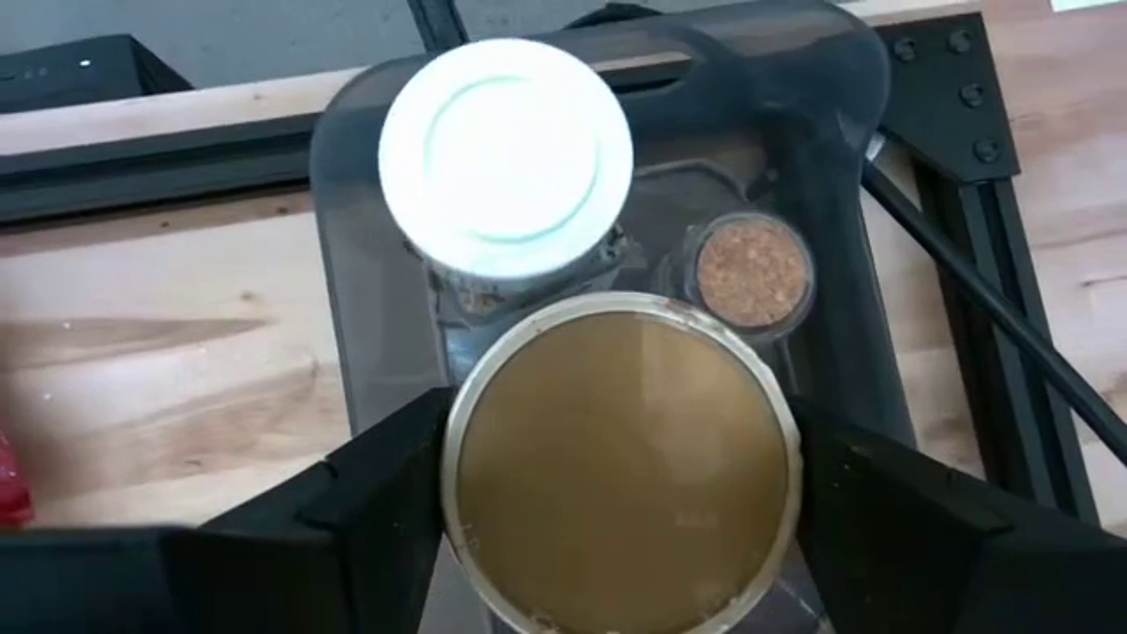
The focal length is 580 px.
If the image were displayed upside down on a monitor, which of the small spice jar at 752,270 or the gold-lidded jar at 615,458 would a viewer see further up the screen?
the gold-lidded jar
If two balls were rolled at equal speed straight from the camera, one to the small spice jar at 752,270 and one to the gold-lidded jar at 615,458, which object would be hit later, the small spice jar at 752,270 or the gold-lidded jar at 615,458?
the small spice jar
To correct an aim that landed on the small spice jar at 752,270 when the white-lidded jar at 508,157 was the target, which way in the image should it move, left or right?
left
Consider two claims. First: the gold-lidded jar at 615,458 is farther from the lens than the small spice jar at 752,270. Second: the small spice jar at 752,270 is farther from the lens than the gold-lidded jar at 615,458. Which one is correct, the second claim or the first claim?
the second claim
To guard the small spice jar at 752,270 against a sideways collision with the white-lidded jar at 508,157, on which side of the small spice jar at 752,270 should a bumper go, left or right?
left
